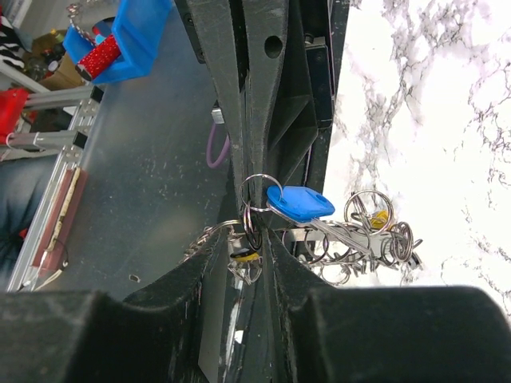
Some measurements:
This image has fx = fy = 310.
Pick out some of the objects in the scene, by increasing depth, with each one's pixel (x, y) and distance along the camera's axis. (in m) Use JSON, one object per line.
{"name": "red cylindrical container", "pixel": [98, 60], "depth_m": 0.609}
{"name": "blue plastic bin", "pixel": [138, 26], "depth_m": 0.630}
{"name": "metal key rack", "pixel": [70, 143], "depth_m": 0.671}
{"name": "cardboard box", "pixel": [66, 76], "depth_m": 1.750}

